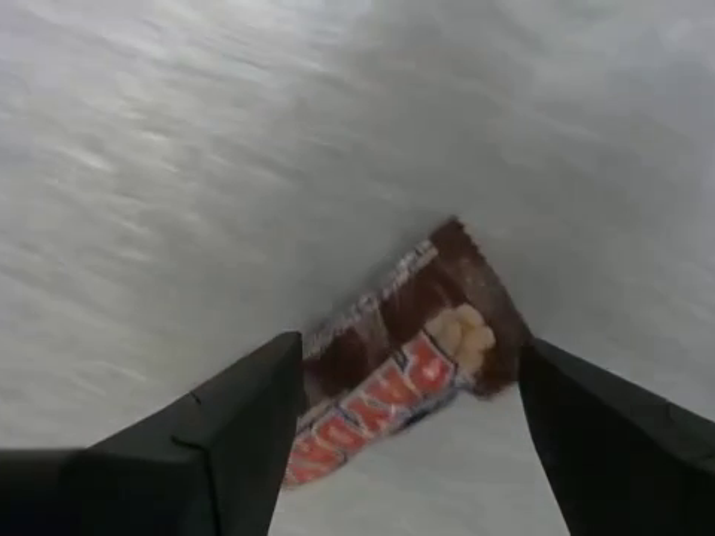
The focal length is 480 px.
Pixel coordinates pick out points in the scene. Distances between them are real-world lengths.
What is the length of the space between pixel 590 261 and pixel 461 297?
31mm

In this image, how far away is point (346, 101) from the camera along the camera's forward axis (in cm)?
9.5

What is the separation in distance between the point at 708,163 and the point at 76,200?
0.137m

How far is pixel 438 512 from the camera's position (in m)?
0.161

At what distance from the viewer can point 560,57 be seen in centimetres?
8.6

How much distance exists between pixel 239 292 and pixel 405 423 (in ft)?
0.173

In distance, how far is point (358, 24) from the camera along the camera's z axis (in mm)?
88

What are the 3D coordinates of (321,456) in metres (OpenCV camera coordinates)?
(-0.009, 0.047, 0.120)

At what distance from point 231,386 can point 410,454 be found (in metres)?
0.088

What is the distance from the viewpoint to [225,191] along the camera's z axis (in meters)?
0.109

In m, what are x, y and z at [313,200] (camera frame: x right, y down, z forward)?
(-0.010, -0.015, 0.107)

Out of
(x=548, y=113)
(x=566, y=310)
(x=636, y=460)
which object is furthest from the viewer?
(x=566, y=310)

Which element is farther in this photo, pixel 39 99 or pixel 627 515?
pixel 39 99

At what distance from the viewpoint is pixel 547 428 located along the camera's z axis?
9.1 cm

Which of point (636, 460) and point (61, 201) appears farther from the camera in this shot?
point (61, 201)

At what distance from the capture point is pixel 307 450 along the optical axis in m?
0.119

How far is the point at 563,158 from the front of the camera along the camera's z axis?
0.095 metres
